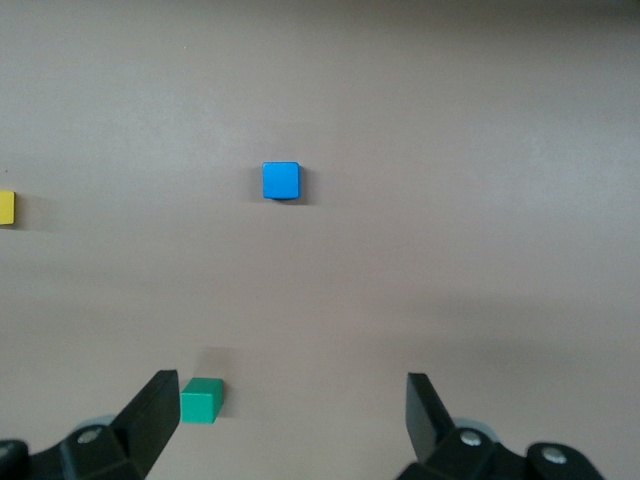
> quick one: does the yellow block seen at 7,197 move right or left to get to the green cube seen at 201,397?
right
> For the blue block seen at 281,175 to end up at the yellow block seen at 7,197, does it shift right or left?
left
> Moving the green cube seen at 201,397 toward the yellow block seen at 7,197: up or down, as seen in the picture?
up
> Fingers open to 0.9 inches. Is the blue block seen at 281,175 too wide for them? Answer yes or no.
yes
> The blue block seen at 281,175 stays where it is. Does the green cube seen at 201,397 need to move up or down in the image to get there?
up
